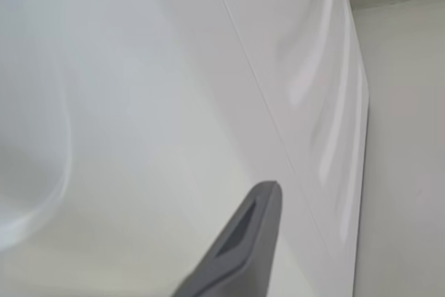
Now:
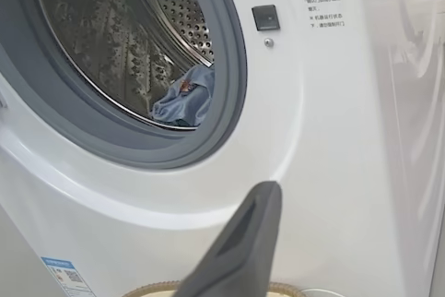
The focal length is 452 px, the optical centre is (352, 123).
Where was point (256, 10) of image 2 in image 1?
out of view
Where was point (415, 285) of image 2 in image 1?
[329, 263]
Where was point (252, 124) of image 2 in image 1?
[1, 90]
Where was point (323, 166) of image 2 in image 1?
[129, 142]
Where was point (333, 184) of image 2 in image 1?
[156, 167]
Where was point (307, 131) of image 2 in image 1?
[77, 90]
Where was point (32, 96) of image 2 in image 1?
out of view
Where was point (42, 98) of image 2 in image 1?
out of view
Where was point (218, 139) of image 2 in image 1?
out of view
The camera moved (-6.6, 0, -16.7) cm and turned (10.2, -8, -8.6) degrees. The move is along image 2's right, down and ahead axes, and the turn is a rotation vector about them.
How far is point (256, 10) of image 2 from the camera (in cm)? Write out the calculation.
Match in image 1: out of view, so can't triangulate
Depth by eye: about 38.7 cm
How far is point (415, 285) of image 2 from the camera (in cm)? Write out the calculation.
Match in image 1: (329, 263)
Lens distortion: small
With the camera's turn undone = (329, 263) rotated by (-10.2, 8, 8.6) degrees = (364, 356)
Shift in y = 356 - 285 = 71 px
Pixels from centre = 356 - 123 = 233 px
Depth = (focal length * move down - pixels from centre * move ahead) / shift = (452 * 0 - 233 * (-16.7)) / 71 = (0 - (-3891.1)) / 71 = 3891.1 / 71 = 54.8 cm
